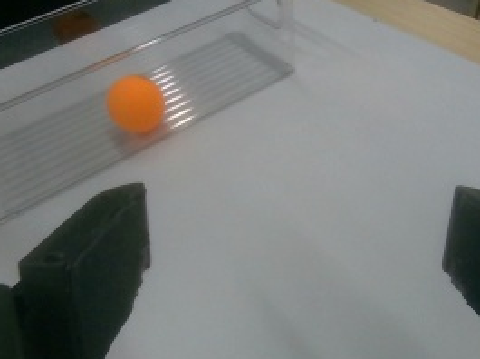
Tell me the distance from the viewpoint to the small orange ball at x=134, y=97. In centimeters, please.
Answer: 26.4
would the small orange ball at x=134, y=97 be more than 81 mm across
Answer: No
